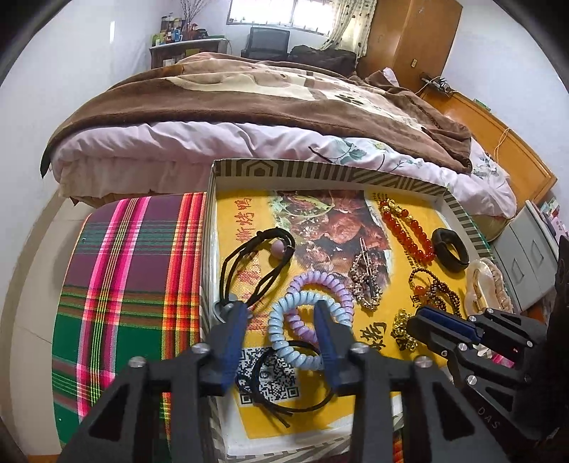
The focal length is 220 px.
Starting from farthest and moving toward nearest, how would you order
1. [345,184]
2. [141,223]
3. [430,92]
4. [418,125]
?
1. [430,92]
2. [418,125]
3. [345,184]
4. [141,223]

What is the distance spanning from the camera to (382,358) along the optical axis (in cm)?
6.9

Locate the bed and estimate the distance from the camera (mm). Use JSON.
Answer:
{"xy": [248, 106], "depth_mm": 465}

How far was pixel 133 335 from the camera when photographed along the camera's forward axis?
11.9cm

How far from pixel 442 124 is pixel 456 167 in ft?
1.99

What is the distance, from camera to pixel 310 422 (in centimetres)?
10.6

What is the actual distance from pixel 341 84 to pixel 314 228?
1.46 meters

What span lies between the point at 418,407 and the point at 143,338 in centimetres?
15.9

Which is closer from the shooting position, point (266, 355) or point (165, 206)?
point (266, 355)

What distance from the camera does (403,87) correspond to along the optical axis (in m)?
1.20

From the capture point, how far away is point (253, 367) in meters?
0.12

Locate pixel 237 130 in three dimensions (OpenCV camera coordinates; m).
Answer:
(-0.094, -0.249, 0.405)

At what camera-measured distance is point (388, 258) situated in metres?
0.19

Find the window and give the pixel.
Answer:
(284, 14)

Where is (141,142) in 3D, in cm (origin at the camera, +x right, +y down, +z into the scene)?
(-29.2, -22.0, 34.5)

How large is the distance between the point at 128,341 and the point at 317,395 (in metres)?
0.13

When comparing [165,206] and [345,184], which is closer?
[165,206]

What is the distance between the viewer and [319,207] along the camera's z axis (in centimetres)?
21.6

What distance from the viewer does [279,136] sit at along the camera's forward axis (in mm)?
411
